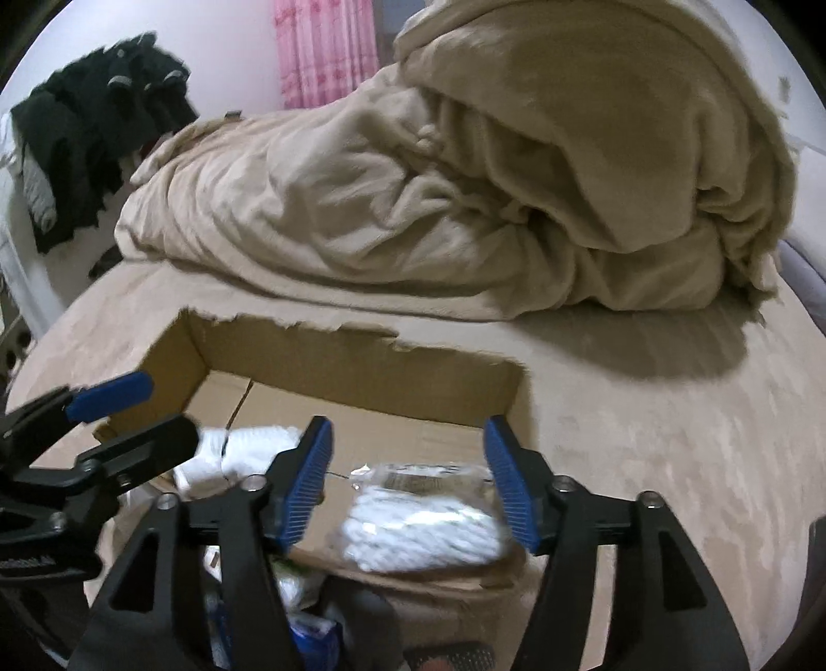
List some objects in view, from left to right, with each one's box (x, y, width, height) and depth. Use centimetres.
cardboard box: [96, 311, 435, 287]; 21.2 cm
white cloth roll: [173, 428, 57, 72]; 14.5 cm
white cloth roll: [221, 426, 80, 59]; 16.0 cm
white rope bundle: [342, 487, 168, 85]; 11.2 cm

